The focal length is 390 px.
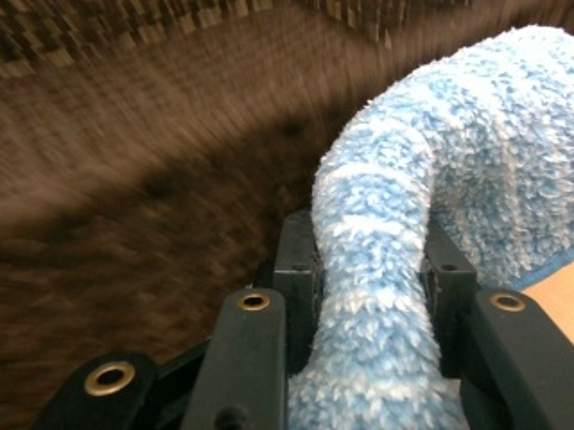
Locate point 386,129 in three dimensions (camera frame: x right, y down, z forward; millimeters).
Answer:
(23, -20, 88)

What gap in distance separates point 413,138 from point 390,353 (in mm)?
48

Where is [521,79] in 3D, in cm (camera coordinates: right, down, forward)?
(5.8, -3.4, 9.2)

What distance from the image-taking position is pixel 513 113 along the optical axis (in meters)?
0.091

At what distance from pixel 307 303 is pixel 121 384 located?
0.108 ft

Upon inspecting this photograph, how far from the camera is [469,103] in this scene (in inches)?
3.52

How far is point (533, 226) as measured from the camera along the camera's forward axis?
4.35 inches

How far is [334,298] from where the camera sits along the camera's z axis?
0.073m

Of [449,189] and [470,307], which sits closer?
[470,307]

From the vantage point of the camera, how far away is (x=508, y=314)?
6.3 cm

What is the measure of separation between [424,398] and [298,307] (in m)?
0.027

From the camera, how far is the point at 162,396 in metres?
0.064

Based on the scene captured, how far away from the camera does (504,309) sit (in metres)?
0.065

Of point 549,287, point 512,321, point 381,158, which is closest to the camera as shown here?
point 512,321

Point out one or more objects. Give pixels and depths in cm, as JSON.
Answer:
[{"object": "blue sock", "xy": [483, 162], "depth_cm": 9.4}]

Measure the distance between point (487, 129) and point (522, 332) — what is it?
5.1 centimetres

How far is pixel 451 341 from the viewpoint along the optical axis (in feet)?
0.241

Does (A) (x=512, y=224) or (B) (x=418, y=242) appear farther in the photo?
(A) (x=512, y=224)
